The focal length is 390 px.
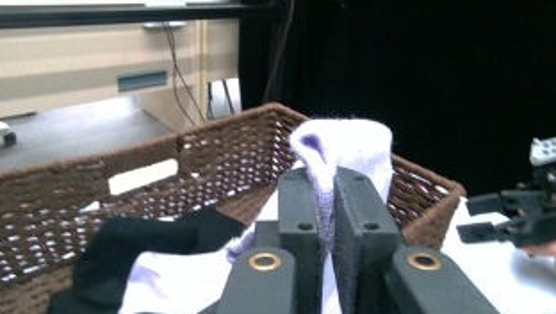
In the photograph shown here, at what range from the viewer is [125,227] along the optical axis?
338mm

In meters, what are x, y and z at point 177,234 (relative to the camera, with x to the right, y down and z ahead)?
(-0.095, 0.073, 0.362)

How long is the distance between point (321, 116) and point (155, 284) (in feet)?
5.054

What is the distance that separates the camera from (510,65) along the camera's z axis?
115.2cm

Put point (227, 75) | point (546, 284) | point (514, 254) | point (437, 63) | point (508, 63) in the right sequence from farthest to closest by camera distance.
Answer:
1. point (227, 75)
2. point (437, 63)
3. point (508, 63)
4. point (514, 254)
5. point (546, 284)

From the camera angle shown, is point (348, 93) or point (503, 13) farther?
point (348, 93)

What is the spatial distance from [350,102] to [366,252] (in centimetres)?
165.3

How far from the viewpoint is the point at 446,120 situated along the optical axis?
4.458 ft

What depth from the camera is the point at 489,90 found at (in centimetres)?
122.0

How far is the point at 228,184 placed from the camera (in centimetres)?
50.2

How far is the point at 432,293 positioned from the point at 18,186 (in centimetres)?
36.6

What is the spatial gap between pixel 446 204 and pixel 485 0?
1.077m

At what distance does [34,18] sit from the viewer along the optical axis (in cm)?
102.6

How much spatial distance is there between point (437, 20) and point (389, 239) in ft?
4.615

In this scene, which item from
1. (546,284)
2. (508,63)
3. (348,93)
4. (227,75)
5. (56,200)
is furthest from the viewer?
(227,75)

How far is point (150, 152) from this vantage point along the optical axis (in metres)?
0.409

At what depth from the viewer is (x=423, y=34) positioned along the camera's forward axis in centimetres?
135.8

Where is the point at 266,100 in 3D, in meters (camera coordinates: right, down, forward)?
(-0.052, -0.249, 1.754)

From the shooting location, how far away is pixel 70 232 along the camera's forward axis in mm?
374

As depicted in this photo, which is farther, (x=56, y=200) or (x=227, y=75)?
(x=227, y=75)

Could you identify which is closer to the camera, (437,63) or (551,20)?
(551,20)

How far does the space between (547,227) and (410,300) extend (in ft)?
1.353

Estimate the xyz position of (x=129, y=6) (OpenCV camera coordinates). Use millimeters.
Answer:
(-522, -526, 1385)
